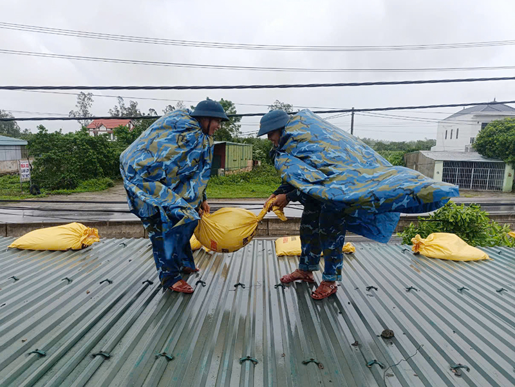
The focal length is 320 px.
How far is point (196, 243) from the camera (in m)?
3.98
